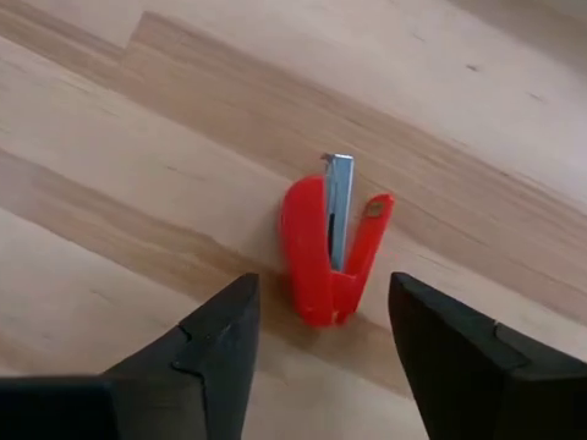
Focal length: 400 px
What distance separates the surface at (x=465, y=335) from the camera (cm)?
About 7.0 cm
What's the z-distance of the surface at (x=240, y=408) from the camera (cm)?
About 8.3 cm
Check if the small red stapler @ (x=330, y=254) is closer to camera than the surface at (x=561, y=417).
No
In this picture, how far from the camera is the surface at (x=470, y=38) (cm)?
About 12.3 cm
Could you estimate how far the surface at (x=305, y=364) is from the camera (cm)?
About 11.6 cm
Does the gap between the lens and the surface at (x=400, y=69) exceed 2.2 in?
Yes
